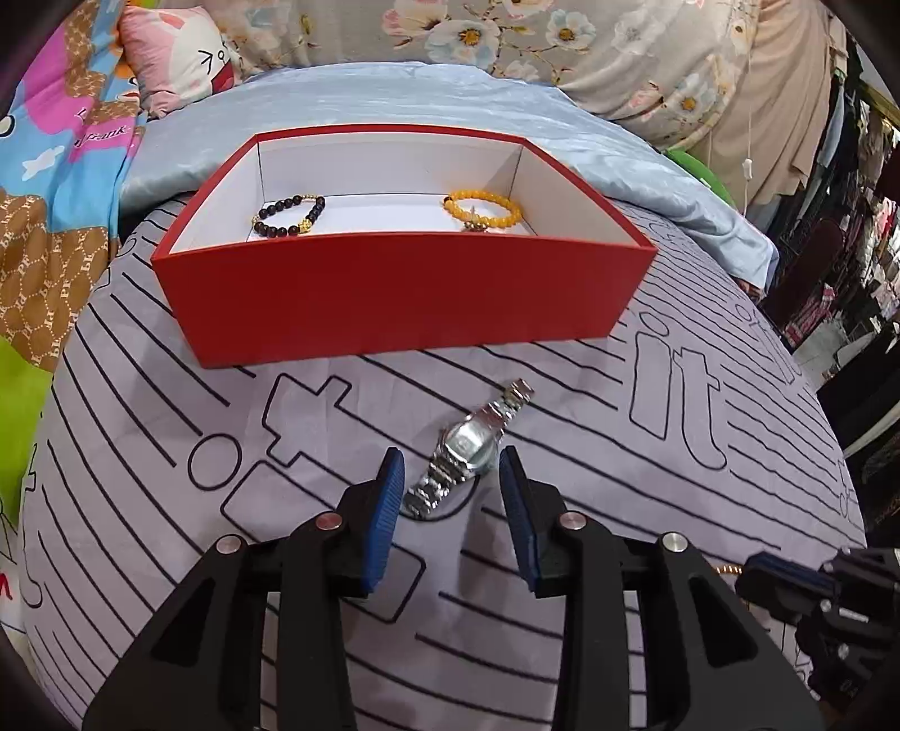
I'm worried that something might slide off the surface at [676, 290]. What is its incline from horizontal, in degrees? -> 0 degrees
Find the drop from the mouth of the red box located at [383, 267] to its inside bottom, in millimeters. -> 63 mm
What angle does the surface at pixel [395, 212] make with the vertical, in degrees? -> 89 degrees
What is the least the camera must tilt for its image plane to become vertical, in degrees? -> 52 degrees
